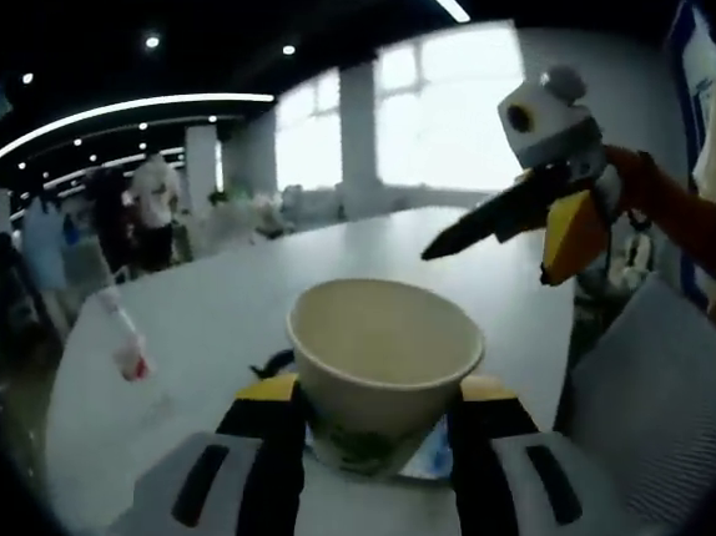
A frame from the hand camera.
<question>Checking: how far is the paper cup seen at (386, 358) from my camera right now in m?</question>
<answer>0.11 m, roughly.</answer>
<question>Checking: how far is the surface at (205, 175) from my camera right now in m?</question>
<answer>4.52 m, roughly.</answer>
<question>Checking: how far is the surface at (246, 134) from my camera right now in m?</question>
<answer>4.74 m, roughly.</answer>
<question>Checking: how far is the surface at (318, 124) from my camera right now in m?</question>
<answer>3.36 m, roughly.</answer>
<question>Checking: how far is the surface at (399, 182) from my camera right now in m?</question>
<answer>2.72 m, roughly.</answer>
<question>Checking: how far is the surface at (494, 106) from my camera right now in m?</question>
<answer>1.80 m, roughly.</answer>
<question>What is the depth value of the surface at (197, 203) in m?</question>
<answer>Maybe 4.50 m.</answer>
